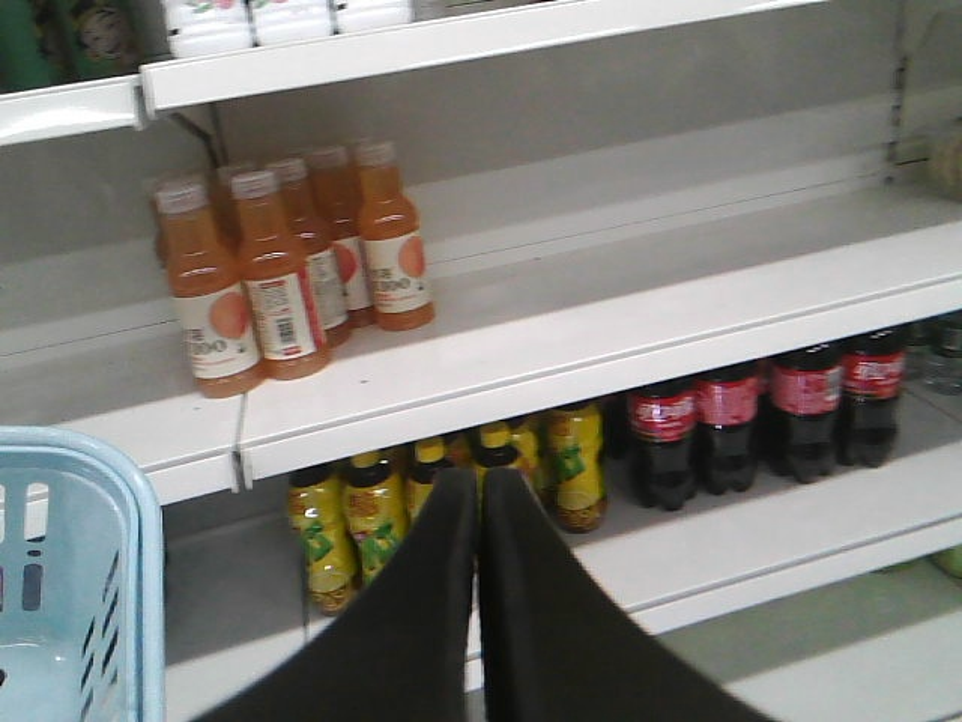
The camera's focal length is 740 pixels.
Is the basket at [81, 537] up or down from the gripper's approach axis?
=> Down
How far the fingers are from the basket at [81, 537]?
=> About 27.1 cm
